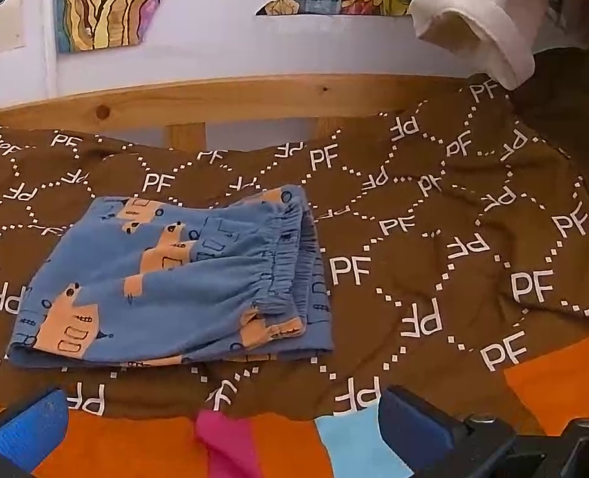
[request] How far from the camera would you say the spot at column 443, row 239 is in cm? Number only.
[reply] 39
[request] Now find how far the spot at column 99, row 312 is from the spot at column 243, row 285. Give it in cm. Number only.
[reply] 11
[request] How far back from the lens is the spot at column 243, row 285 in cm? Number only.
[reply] 34
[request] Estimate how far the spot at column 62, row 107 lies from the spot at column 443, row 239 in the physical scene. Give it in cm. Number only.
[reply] 53
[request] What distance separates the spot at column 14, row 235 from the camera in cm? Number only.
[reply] 44
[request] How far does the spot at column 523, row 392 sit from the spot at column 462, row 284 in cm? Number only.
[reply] 10
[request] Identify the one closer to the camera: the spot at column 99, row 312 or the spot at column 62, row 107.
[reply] spot at column 99, row 312
